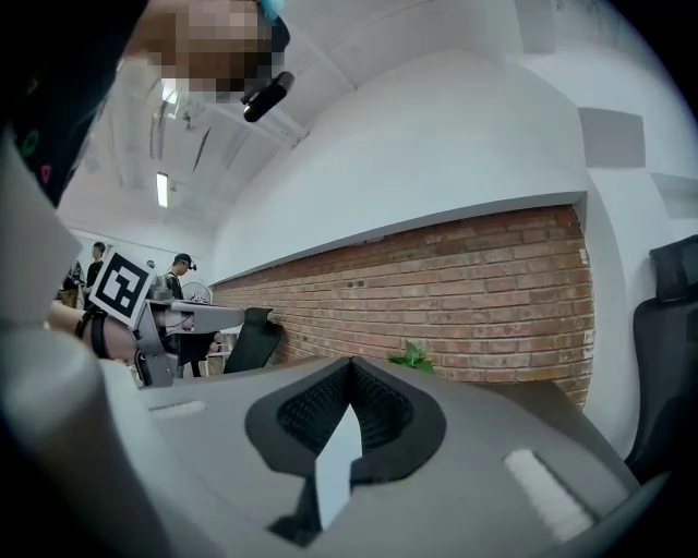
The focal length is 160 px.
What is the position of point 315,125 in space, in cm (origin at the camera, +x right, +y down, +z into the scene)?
(-38.0, -158.0, 134.7)

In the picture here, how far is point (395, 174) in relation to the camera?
2.265 ft

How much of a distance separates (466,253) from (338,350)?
2.664 ft

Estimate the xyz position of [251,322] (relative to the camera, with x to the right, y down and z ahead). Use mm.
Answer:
(-832, 380, 1210)

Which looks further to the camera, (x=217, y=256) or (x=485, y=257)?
(x=217, y=256)

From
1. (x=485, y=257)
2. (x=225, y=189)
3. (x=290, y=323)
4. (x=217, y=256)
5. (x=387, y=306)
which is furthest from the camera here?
(x=217, y=256)

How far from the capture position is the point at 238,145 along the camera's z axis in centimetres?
168.2

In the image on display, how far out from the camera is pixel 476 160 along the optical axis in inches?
18.64

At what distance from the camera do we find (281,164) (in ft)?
5.28

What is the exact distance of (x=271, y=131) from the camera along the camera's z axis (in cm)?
126.3

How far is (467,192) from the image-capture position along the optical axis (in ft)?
1.62

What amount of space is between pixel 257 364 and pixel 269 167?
2.34 meters

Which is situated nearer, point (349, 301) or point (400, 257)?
point (400, 257)

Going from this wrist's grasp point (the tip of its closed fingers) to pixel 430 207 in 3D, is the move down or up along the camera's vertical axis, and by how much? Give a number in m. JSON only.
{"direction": "up", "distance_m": 0.321}

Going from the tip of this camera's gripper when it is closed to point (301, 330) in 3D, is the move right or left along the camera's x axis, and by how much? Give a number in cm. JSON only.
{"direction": "left", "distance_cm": 35.2}

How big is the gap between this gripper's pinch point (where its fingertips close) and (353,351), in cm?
80.8

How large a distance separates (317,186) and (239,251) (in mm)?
1529

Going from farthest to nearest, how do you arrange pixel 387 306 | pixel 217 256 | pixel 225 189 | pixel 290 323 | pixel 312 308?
1. pixel 217 256
2. pixel 225 189
3. pixel 290 323
4. pixel 312 308
5. pixel 387 306

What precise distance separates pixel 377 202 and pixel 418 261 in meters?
0.33

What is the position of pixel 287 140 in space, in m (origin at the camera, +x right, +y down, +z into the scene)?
(-0.705, -1.489, 1.422)

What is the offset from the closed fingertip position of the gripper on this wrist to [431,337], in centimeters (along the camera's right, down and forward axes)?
(33.8, 20.3, 51.9)

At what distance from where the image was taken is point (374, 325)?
791mm

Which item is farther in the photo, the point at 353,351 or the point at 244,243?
the point at 244,243

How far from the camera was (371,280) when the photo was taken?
2.777ft

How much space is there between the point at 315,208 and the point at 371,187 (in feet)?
1.36

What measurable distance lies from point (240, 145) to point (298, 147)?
113.5 cm

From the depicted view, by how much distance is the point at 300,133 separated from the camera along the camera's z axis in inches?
53.66
